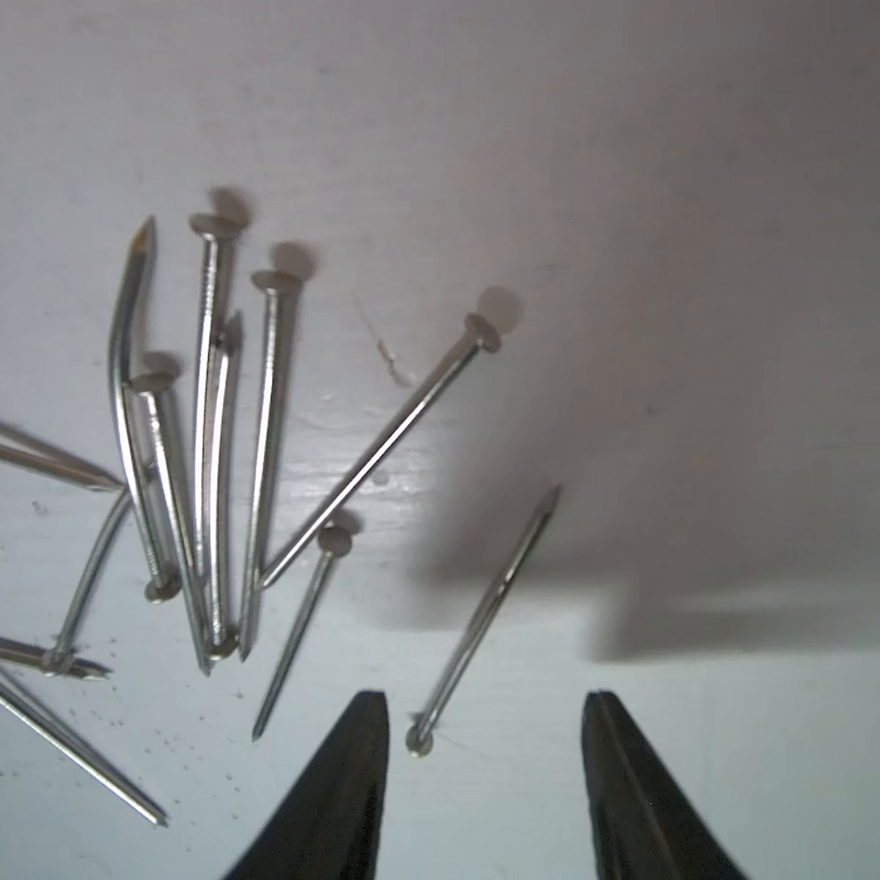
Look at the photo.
[request] In gripper terms, how much left/right and up/down until the tool tip points at the nail at (419, 735)?
A: 16 millimetres left, 28 millimetres up
B: 16 millimetres left, 28 millimetres down
[reply] B: 16 millimetres left, 28 millimetres down
[request] Estimate the distance between the camera and the nail at (419, 735).
A: 62 millimetres
B: 122 millimetres
[reply] B: 122 millimetres
